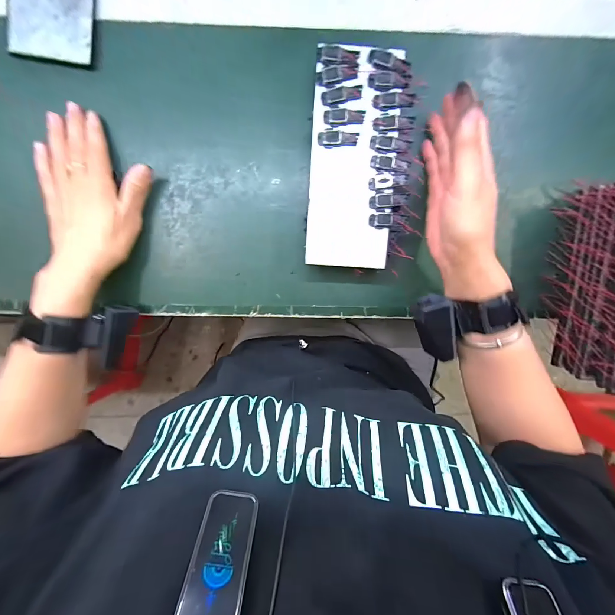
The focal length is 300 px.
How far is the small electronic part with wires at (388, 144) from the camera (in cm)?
28.1
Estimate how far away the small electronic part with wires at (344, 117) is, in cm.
27.7
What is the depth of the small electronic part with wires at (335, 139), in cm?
28.0
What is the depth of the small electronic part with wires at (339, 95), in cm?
27.5
